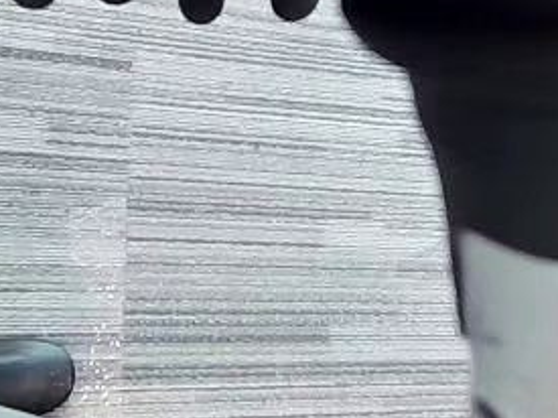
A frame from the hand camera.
[request] does point (x=293, y=86) sit further than 20 in away from the lens
Answer in JSON.
[reply] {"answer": true}
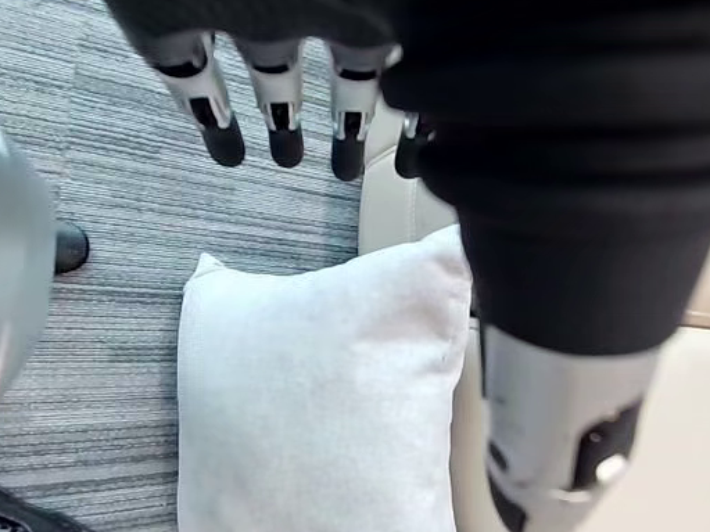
[request] does point (x=103, y=522) sit further than 30 in away from the lens
Answer in JSON.
[reply] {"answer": false}
